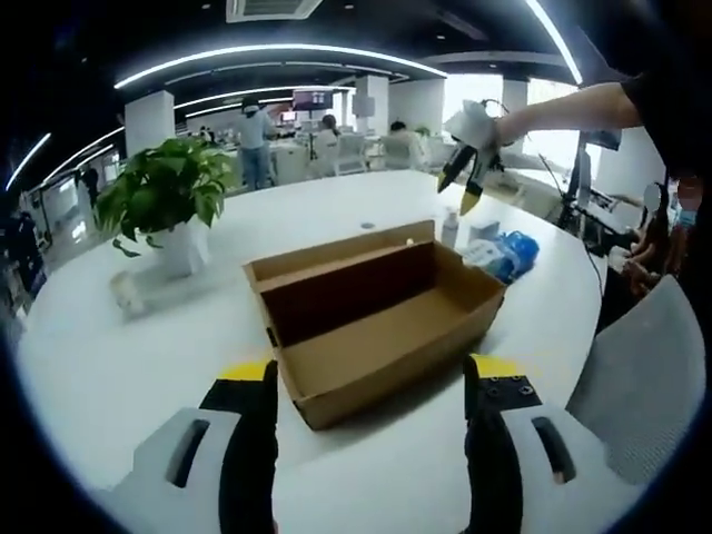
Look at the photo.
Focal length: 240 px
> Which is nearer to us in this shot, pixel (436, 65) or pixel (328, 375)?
Pixel (328, 375).
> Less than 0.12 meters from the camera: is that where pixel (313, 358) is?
No.
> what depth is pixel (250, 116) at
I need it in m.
About 2.05 meters.
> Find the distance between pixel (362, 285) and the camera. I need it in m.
About 0.34 meters.
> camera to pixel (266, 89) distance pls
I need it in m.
About 4.71 meters.
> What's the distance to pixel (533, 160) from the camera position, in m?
About 3.42 meters.
